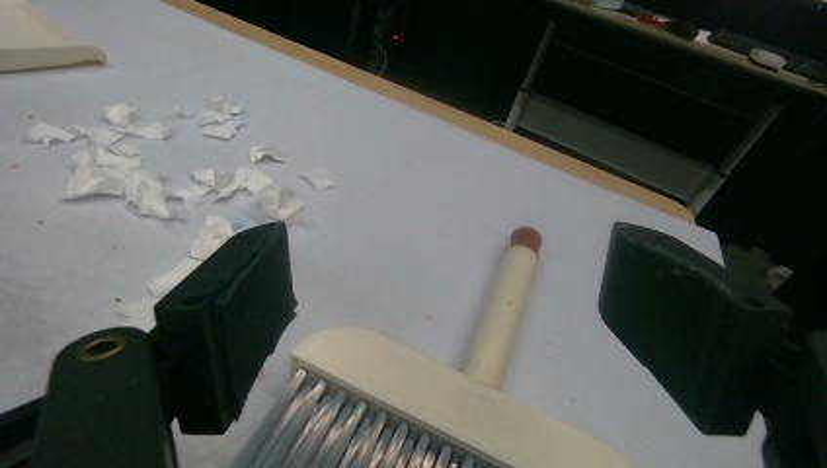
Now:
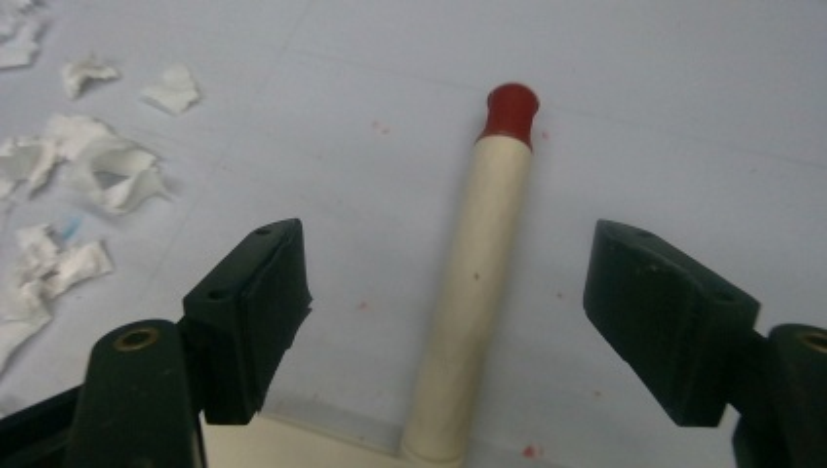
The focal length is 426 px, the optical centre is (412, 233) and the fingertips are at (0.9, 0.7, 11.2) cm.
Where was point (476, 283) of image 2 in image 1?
[510, 306]
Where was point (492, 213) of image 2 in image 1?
[518, 279]
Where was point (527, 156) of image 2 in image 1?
[536, 261]
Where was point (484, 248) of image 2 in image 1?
[512, 294]
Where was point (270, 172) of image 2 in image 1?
[374, 234]
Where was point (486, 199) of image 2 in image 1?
[514, 272]
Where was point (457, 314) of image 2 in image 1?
[498, 320]
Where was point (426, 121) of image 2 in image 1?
[472, 237]
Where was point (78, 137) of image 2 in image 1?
[257, 181]
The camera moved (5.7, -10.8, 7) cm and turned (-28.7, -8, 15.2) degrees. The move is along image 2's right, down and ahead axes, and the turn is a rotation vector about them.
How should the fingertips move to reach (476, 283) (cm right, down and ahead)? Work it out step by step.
Match in image 1: (510, 306)
Lens distortion: small
Without the rotation = (510, 306) rotated by (28.7, 8, -15.2) degrees = (571, 46)
Parallax in y = 46 − 283 = -237 px
Pixels from centre = 46 − 233 = -187 px
Depth = (focal length × move down − pixels from centre × move ahead) / parallax = (426 × (-10.8) − (-187) × 7) / (-237) = (-4600.8 − (-1309)) / (-237) = -3291.8 / (-237) = 13.9 cm
Right of the camera = (x − centre x) × depth / focal length = (476 − 412) × 13.9 / 426 = 2.1 cm
Down from the camera = (y − centre y) × depth / focal length = (283 − 233) × 13.9 / 426 = 1.6 cm
From the fingertips = (right, down, depth) − fingertips = (2.1, 1.6, 13.9) − (0.9, 0.7, 11.2) = (1.2, 0.9, 2.7) cm
Is that point where the fingertips would close? no
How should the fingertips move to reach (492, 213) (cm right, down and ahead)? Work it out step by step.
Match in image 1: (518, 279)
Lens distortion: small
Without the rotation = (518, 279) rotated by (28.7, 8, -15.2) degrees = (577, 11)
Parallax in y = 11 − 213 = -202 px
Pixels from centre = 11 − 233 = -222 px
Depth = (focal length × move down − pixels from centre × move ahead) / parallax = (426 × (-10.8) − (-222) × 7) / (-202) = (-4600.8 − (-1554)) / (-202) = -3046.8 / (-202) = 15.1 cm
Right of the camera = (x − centre x) × depth / focal length = (492 − 412) × 15.1 / 426 = 2.8 cm
Down from the camera = (y − centre y) × depth / focal length = (213 − 233) × 15.1 / 426 = -0.7 cm
From the fingertips = (right, down, depth) − fingertips = (2.8, -0.7, 15.1) − (0.9, 0.7, 11.2) = (1.9, -1.4, 3.9) cm
Is that point where the fingertips would close? no
